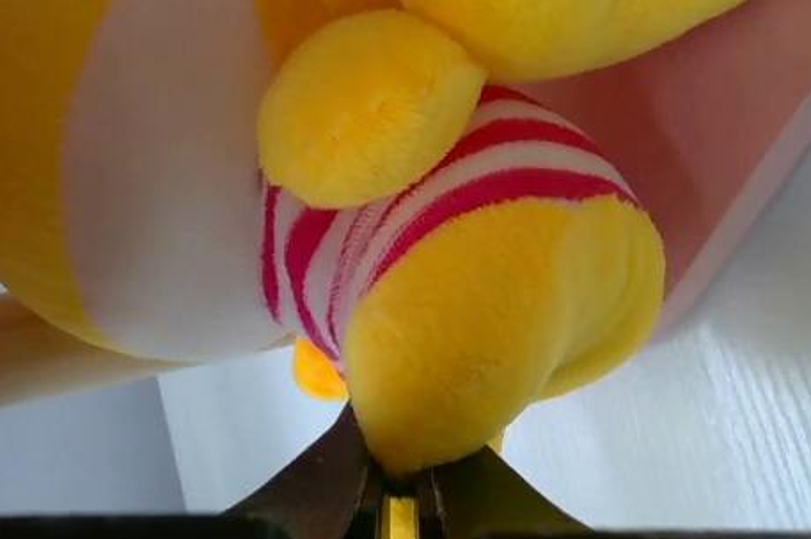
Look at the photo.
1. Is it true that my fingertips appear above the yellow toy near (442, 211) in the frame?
No.
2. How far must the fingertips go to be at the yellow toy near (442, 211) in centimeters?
Around 6.1 centimeters.
